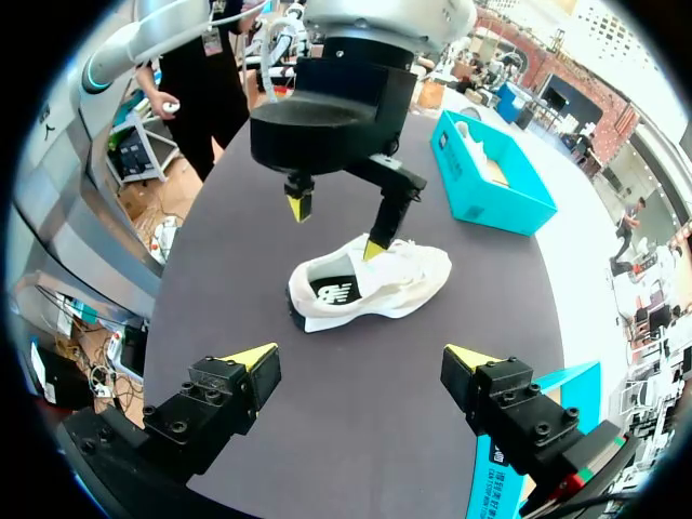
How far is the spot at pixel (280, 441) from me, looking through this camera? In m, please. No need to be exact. 0.26 metres
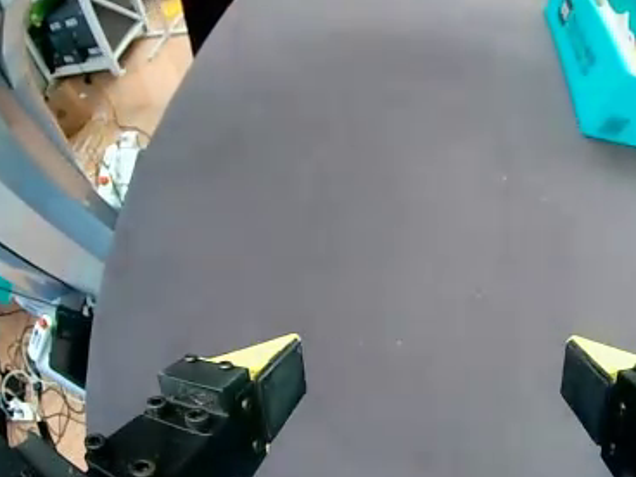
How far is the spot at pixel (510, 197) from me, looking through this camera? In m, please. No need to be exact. 0.40 metres
